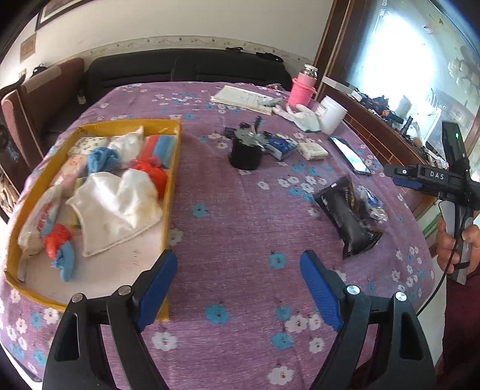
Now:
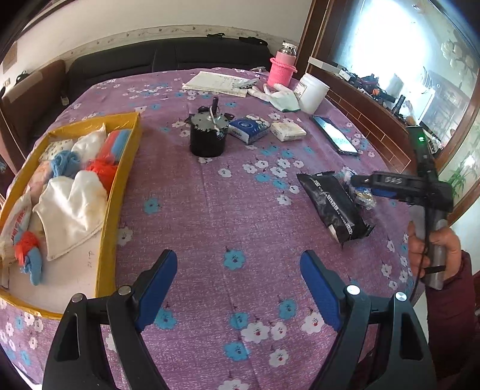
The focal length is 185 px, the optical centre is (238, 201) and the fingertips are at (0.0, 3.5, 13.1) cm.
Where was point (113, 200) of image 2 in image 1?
[169, 201]
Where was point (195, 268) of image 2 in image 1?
[245, 268]
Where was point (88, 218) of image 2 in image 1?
[138, 216]
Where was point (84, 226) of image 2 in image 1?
[130, 224]
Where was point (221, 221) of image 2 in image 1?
[265, 227]
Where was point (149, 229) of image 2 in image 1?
[199, 232]
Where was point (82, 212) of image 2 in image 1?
[131, 210]
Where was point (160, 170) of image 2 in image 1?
[204, 178]
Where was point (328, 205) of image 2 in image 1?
[347, 218]
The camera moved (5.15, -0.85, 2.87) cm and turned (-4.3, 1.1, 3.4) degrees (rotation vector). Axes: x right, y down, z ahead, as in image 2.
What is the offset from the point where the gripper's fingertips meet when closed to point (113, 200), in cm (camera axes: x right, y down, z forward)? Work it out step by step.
Match in image 1: (169, 201)
Lens distortion: too large to triangulate
Depth ≈ 16.1 cm
Right of the camera ≈ -13.1 cm
Down from the camera ≈ -0.1 cm
Offset = (right, down, depth) - fingertips = (-13.1, -0.1, 16.1) - (0.0, 3.5, 13.1) = (-13.1, -3.6, 3.0) cm
Would the fingertips close on that exact spot? no
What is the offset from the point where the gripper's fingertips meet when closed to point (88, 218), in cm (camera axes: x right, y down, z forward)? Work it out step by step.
Match in image 1: (138, 216)
Lens distortion: too large to triangulate
Depth ≈ 15.2 cm
Right of the camera ≈ -16.4 cm
Down from the camera ≈ 1.8 cm
Offset = (right, down, depth) - fingertips = (-16.4, 1.8, 15.2) - (0.0, 3.5, 13.1) = (-16.4, -1.7, 2.1) cm
Would the fingertips close on that exact spot? no
